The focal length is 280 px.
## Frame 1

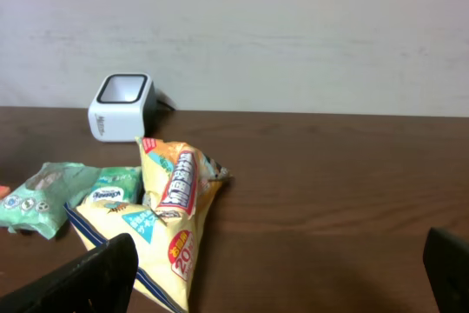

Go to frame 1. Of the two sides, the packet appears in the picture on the left.
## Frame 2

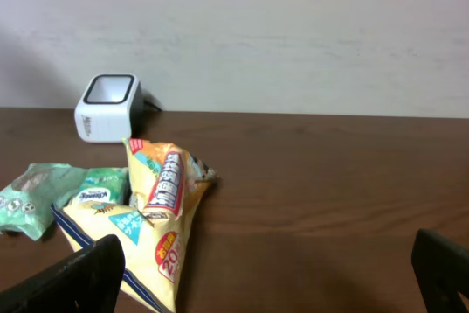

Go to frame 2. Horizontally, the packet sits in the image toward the left.
